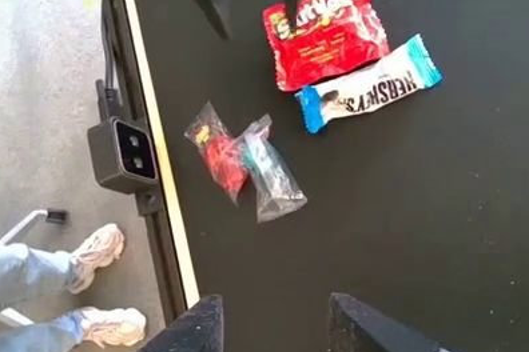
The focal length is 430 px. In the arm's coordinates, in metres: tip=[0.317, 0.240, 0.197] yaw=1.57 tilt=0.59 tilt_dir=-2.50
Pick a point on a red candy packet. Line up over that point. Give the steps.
Red candy packet: at (337, 39)
Spot straight below the gripper: (368, 293)
Gap right in the picture ≈ -0.014 m
Gap up in the picture ≈ 0.177 m
Picture right, in the arm's axes = (cos(yaw), sin(yaw)) = (cos(1.57), sin(1.57)) = (0.001, 1.000)
Picture up, in the arm's axes = (-sin(yaw), cos(yaw)) = (-1.000, 0.001)
Move = gap right × picture right + gap up × picture up = -0.014 × (0.001, 1.000) + 0.177 × (-1.000, 0.001) = (-0.177, -0.014) m
Goal = tip + move = (0.317, 0.240) + (-0.177, -0.014) = (0.140, 0.226) m
Length of the move = √((-0.177)² + (-0.014)²) = 0.178 m
Lined up before moving (within 0.02 m)? 0.178 ≥ 0.02, so no
